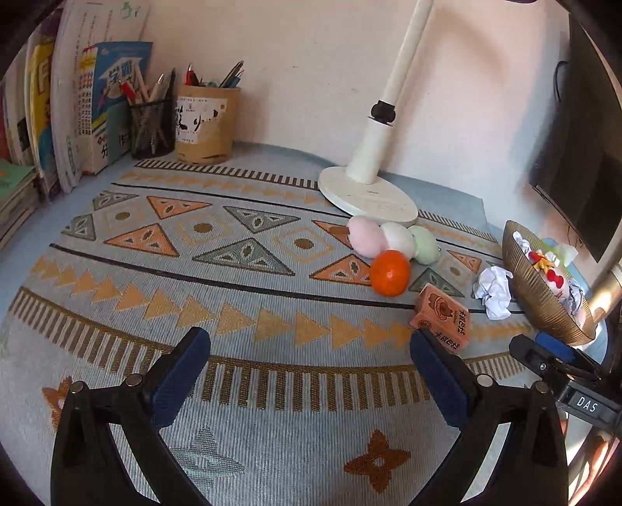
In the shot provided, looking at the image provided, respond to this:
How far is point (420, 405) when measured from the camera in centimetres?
13.3

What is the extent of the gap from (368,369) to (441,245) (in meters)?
0.240

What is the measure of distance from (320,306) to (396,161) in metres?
0.352

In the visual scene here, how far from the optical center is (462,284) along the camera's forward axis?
252 mm

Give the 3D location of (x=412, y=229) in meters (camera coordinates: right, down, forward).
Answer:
(0.119, -0.035, 0.254)

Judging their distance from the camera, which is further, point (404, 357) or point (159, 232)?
point (159, 232)

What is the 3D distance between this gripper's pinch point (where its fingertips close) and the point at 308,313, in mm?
44

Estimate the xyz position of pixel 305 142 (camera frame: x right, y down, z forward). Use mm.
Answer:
(-5, -205, 382)

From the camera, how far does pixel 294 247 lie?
225mm

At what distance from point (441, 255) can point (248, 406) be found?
0.948 ft

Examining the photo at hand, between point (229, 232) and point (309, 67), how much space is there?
29.9 cm

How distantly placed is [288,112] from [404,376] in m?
0.398

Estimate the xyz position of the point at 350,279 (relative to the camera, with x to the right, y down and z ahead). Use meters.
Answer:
(0.037, 0.018, 0.211)

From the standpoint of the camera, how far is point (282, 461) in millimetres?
94

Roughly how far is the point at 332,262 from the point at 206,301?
11.8cm

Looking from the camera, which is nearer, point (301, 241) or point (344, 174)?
point (301, 241)

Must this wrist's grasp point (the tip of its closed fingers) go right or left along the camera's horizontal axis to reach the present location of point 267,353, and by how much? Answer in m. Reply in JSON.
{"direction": "left", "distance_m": 0.026}

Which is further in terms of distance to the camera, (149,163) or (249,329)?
(149,163)

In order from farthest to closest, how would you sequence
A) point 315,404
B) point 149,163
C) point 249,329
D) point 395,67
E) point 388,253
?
point 149,163 > point 395,67 > point 388,253 > point 249,329 > point 315,404

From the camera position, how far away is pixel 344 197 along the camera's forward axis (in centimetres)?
29.3

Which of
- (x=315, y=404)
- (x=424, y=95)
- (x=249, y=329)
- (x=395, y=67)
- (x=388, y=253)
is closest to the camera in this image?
(x=315, y=404)

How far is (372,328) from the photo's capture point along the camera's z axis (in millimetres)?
177

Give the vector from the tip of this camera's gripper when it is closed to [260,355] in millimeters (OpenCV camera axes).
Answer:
(-30, 25, 10)

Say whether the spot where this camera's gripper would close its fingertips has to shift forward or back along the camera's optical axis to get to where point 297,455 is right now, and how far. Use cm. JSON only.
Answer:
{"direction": "back", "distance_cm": 3.2}

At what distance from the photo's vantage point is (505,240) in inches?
10.64

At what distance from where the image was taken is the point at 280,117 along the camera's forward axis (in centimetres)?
35.1

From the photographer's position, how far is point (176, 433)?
89 millimetres
